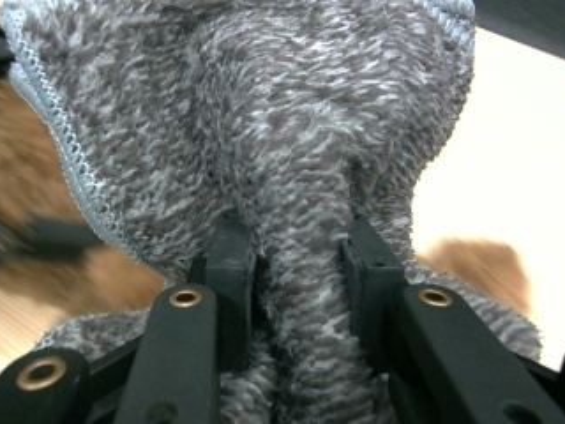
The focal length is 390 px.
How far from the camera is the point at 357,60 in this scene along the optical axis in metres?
0.096

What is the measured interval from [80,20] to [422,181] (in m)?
0.265

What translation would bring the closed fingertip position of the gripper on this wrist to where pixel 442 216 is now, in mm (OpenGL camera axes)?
(115, 3, -175)

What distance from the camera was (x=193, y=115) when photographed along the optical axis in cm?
9.4

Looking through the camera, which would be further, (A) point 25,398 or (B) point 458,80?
(B) point 458,80

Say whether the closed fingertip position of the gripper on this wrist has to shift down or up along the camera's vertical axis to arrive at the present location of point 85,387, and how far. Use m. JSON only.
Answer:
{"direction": "down", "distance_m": 0.020}

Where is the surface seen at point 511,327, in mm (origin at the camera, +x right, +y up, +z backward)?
(51, -26, -90)

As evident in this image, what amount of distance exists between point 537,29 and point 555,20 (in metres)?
0.111

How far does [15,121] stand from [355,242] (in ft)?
0.516

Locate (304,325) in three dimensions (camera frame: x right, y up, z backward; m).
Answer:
(0.005, -0.024, -0.082)

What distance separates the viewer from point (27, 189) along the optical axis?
0.155 m

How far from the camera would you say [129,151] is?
0.306 ft

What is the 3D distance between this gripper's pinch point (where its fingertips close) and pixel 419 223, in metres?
0.195

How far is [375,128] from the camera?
9.2 centimetres

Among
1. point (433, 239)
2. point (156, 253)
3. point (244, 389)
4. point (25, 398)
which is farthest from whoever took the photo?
point (433, 239)

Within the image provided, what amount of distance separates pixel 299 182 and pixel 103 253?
0.382 feet

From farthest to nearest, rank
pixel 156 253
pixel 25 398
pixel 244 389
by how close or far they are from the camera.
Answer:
pixel 156 253
pixel 244 389
pixel 25 398

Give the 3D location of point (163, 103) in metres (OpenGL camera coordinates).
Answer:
(-0.030, 0.027, -0.094)

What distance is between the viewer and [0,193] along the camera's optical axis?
15.0 cm

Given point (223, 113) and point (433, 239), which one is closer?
point (223, 113)

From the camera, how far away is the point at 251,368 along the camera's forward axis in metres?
0.081

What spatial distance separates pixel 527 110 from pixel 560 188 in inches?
3.21

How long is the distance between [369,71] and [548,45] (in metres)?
1.760

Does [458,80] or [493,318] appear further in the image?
[458,80]

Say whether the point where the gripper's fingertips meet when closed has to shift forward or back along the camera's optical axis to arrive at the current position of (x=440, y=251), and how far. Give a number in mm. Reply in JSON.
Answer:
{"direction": "forward", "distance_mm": 160}

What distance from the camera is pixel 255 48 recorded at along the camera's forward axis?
9.1 centimetres

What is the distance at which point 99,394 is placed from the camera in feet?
0.201
